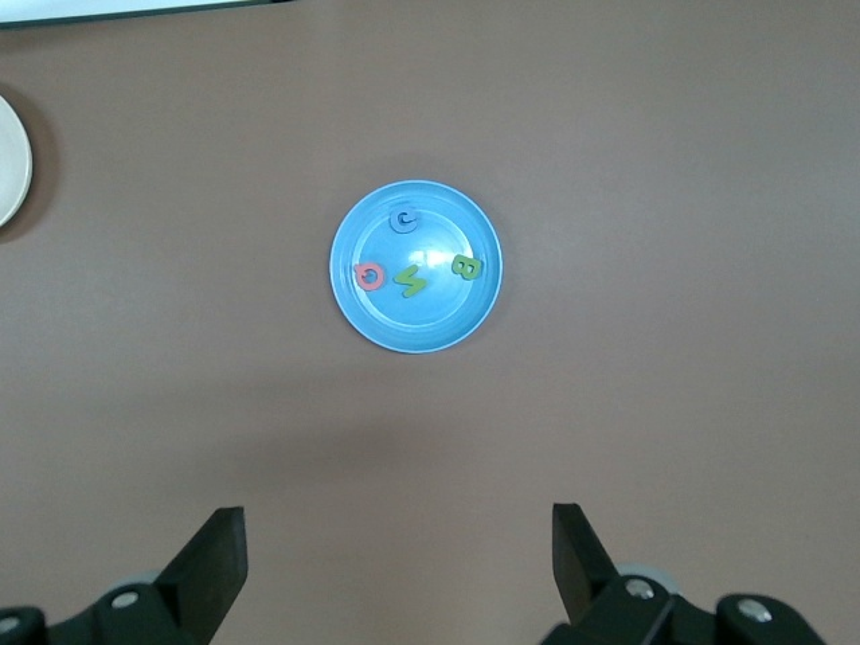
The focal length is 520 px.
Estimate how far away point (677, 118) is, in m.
0.62
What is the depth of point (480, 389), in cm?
62.8
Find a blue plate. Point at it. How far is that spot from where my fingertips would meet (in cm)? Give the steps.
Where the fingertips would meet: pixel (399, 514), depth ≈ 16.4 cm
Blue plate: pixel (417, 249), depth ≈ 61.7 cm
Ahead = object depth - fingertip depth = 61.7 - 16.4 = 45.3 cm
Right of the fingertips ≈ -0.8 cm
Down from the fingertips ≈ -14.9 cm
Total distance = √(ahead² + right² + down²) = √(45.3² + (-0.8)² + (-14.9)²) = 47.7 cm
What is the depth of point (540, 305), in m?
0.62
